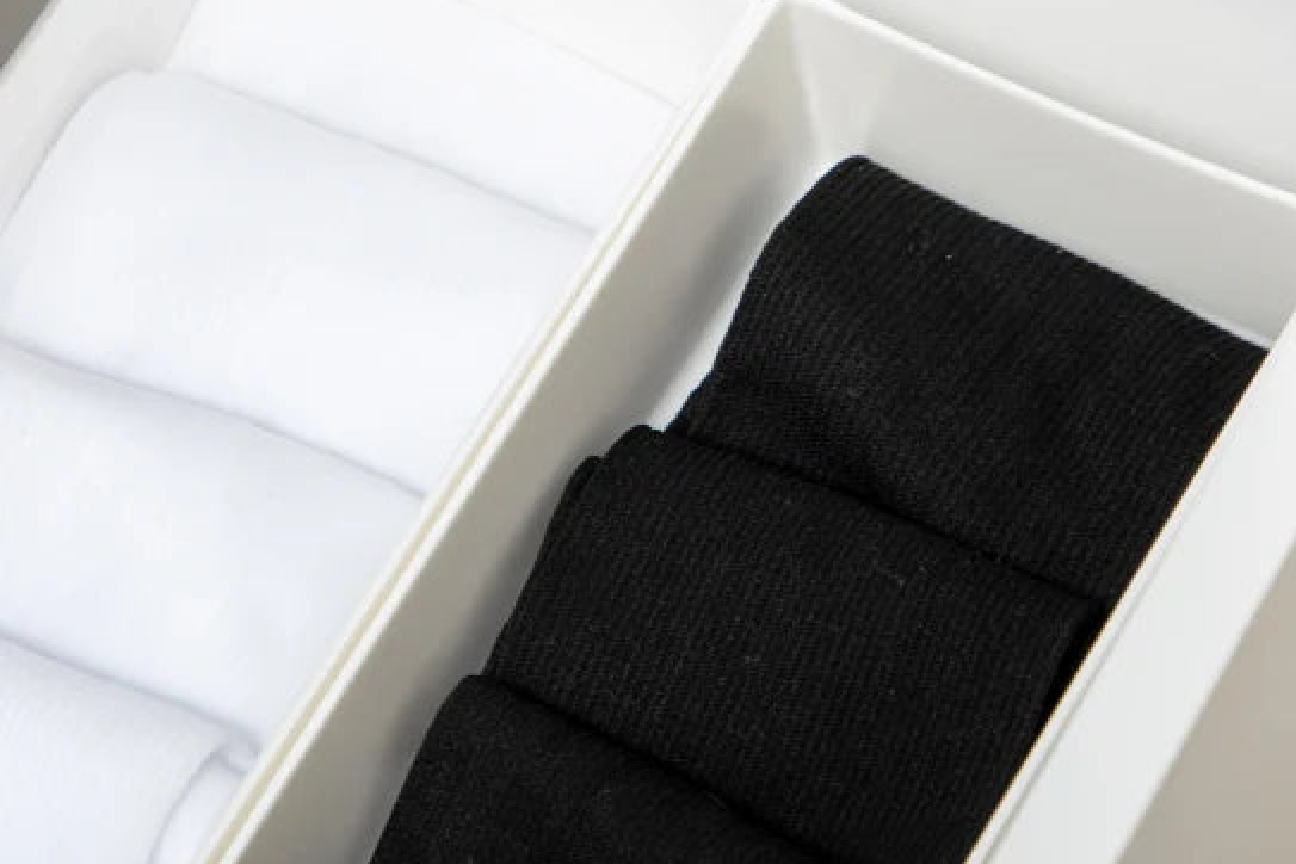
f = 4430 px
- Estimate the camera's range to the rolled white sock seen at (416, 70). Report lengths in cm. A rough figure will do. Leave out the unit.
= 82
